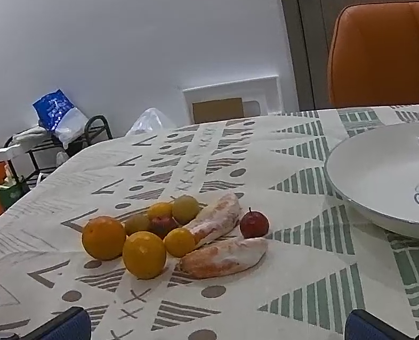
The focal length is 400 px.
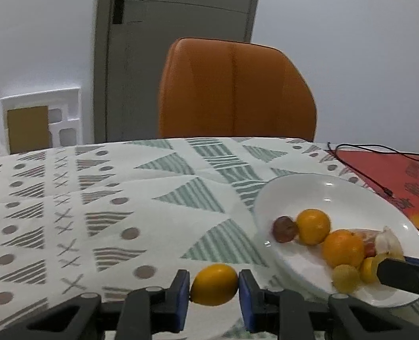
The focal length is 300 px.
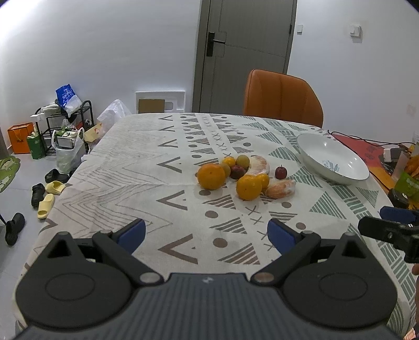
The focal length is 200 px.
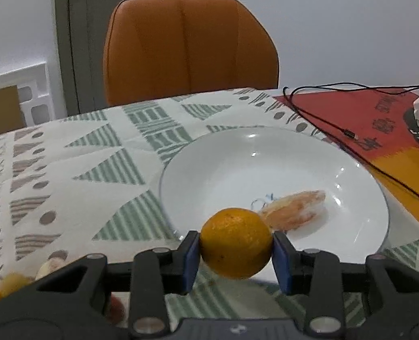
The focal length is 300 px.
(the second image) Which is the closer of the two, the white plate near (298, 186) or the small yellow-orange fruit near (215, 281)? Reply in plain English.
The small yellow-orange fruit is the nearer one.

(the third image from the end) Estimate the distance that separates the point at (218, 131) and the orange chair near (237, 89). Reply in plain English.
~13.4 centimetres

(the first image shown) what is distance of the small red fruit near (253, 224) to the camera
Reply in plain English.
The camera is 33.6 centimetres from the small red fruit near (253, 224).

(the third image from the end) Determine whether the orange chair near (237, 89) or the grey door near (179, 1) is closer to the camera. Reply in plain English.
The orange chair is closer to the camera.

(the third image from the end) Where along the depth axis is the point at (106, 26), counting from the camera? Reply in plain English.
Estimated at 134.4 centimetres.

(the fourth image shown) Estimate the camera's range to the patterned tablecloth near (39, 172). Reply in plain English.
About 30.9 centimetres from the camera.

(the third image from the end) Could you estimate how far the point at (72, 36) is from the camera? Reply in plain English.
The depth is 130.4 centimetres.

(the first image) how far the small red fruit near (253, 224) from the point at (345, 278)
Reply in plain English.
Roughly 9.7 centimetres in a straight line.

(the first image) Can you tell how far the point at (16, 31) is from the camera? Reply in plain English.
Looks like 197.7 centimetres.

